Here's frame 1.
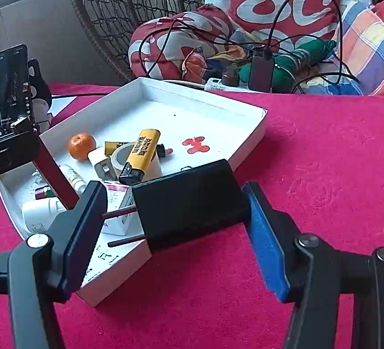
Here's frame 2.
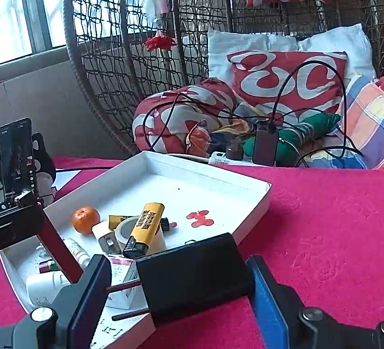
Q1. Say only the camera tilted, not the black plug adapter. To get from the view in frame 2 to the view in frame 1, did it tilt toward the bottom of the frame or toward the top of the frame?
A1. Toward the bottom of the frame

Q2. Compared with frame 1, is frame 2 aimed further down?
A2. No

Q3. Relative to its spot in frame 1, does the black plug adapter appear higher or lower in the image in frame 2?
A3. Lower

